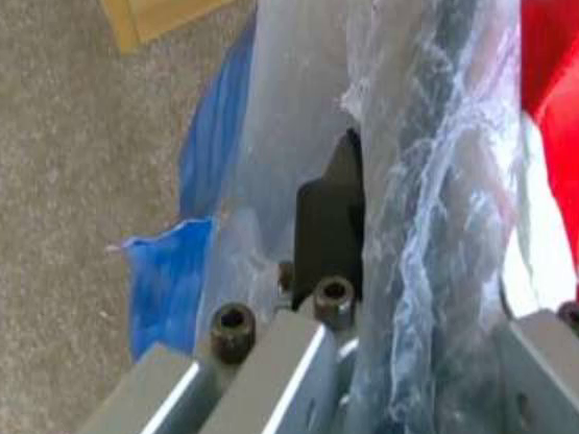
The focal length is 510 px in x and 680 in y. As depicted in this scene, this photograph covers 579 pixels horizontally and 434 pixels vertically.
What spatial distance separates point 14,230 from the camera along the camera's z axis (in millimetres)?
380

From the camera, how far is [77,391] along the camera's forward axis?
1.235 ft

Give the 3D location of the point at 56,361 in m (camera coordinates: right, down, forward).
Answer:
(-0.164, 0.076, 0.376)

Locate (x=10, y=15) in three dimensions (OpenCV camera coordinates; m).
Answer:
(-0.213, -0.117, 0.395)

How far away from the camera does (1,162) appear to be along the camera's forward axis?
38.3 cm

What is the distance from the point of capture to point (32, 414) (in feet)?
1.22

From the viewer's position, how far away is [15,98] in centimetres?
38.9

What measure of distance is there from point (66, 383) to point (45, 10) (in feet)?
0.70

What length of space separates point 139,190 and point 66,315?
8.4 centimetres

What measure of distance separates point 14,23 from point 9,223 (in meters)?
0.12

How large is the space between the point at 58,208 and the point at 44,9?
118 mm

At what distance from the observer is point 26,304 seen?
1.236ft

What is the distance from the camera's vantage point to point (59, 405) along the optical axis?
0.37 m

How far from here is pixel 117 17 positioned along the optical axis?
359 mm

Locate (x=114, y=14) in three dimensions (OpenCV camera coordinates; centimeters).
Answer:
(-12.0, -10.6, 35.3)

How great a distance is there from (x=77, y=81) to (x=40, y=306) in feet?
0.42

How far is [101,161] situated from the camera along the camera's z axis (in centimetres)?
39.5

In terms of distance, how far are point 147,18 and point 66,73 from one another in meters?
0.07
